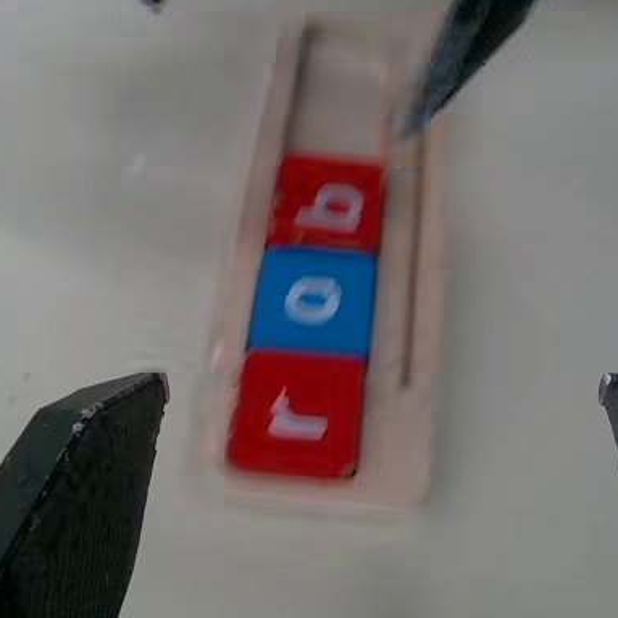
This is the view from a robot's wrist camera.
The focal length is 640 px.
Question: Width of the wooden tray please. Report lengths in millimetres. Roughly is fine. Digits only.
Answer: 61

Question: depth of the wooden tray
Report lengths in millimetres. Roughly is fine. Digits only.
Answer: 155

